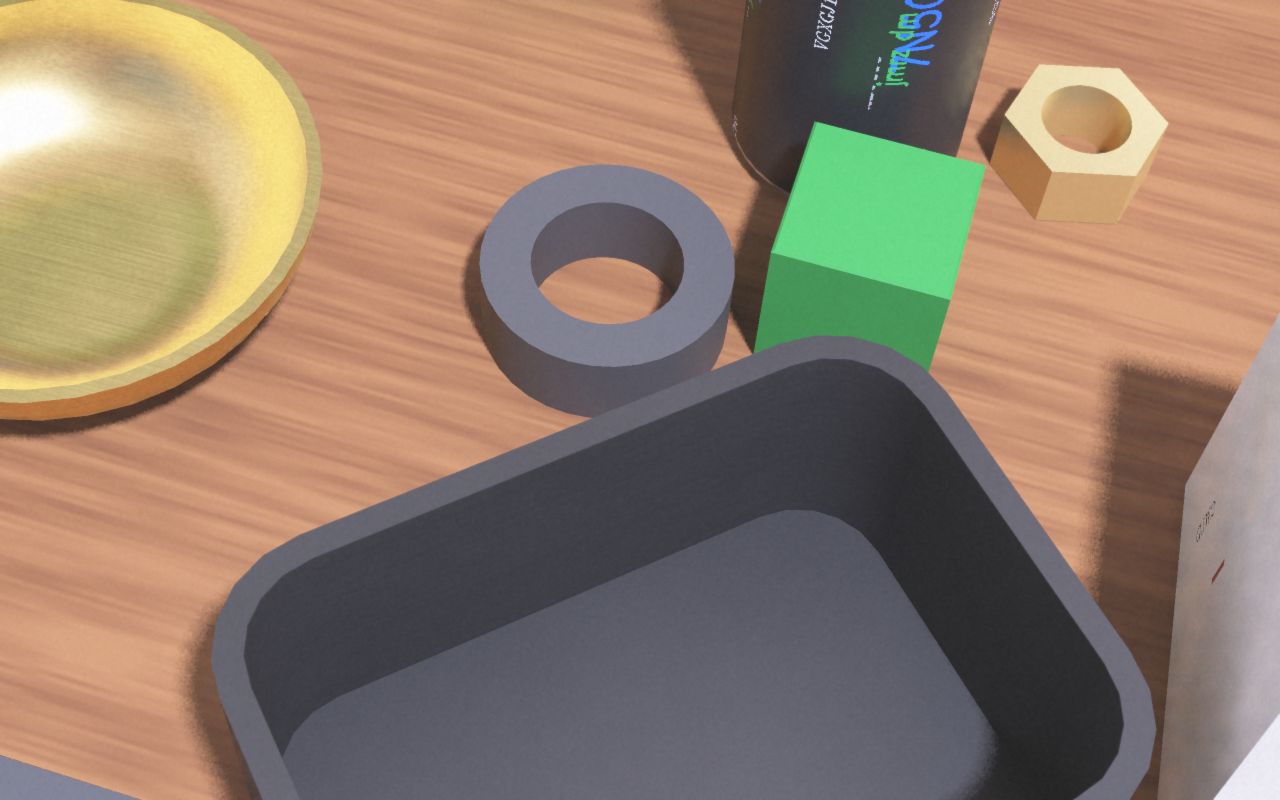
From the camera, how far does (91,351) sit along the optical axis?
1.317ft

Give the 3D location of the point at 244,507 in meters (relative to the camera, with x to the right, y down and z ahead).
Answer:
(-0.079, 0.022, 0.387)

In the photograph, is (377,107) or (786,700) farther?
(377,107)

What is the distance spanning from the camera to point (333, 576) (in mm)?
326

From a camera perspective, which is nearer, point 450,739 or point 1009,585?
point 1009,585

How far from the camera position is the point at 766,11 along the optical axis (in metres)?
0.401

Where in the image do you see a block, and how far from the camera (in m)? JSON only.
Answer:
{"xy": [869, 244], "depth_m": 0.386}

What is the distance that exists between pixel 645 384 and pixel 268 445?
7.8cm

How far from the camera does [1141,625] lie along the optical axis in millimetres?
383

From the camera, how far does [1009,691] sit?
35.2 cm

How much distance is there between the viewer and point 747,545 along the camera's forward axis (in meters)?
0.385

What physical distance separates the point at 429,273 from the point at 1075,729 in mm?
172

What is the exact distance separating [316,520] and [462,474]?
0.225ft

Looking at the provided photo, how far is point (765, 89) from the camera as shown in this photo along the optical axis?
0.416m

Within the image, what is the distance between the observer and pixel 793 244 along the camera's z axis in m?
0.385

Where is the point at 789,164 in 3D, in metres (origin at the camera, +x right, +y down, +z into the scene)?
(0.033, -0.052, 0.426)

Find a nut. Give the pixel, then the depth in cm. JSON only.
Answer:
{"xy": [1089, 118], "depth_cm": 44.8}

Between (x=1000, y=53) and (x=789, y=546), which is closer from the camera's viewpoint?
(x=789, y=546)

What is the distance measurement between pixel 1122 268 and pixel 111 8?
0.230 m
